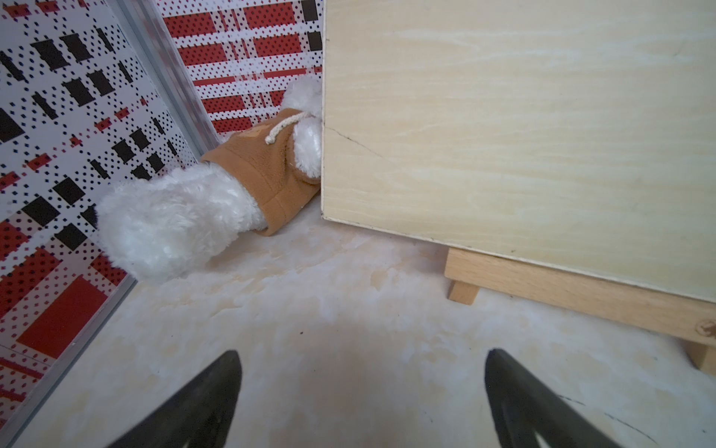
Operator: gripper to the brown hoodie at pixel (259, 164) move?? left right up down fwd back
A. right 9.3 cm, down 2.8 cm and forward 16.6 cm
B. left 9.3 cm, down 2.8 cm and forward 16.6 cm
C. left 9.3 cm, up 2.8 cm and forward 16.6 cm
D. right 9.3 cm, up 2.8 cm and forward 16.6 cm
Robot: C
Operator: left or right of the jaws: the wooden strip at pixel (575, 297)
A. left
B. right
Robot: B
Operator: How far in front of the end effector tip, along its axis, is the wooden strip at pixel (575, 297)?
A. 5.3 cm
B. 8.0 cm
Robot: A
